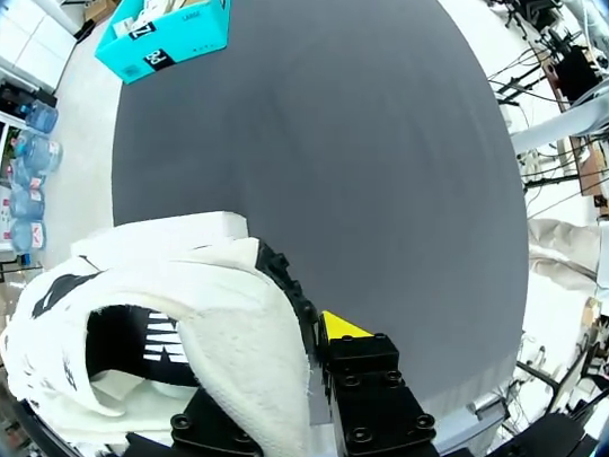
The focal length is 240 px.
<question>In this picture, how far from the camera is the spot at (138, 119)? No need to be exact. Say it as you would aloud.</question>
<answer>Three hundred ninety-nine millimetres</answer>
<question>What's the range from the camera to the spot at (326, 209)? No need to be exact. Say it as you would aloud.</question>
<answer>Four hundred six millimetres</answer>
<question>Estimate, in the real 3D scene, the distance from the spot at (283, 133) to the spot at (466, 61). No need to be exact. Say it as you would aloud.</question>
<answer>Five hundred fifty-nine millimetres</answer>
